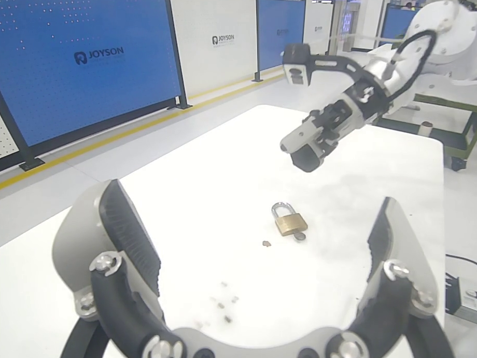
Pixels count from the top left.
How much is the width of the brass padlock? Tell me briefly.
The breadth of the brass padlock is about 44 mm.
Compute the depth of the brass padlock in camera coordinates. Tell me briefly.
The brass padlock lies at roughly 402 mm from the camera.
